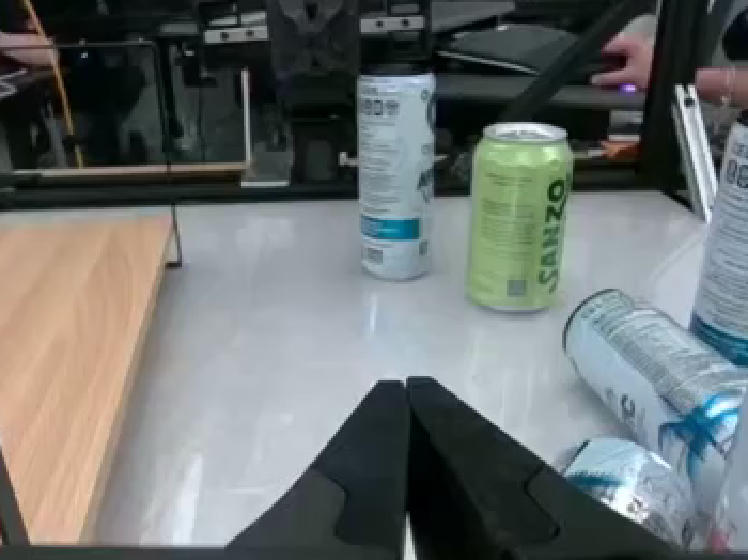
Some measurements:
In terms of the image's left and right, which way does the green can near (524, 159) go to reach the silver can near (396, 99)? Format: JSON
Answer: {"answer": "left"}
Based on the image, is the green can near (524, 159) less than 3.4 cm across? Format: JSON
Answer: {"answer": false}
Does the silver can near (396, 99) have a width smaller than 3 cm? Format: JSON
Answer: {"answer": false}
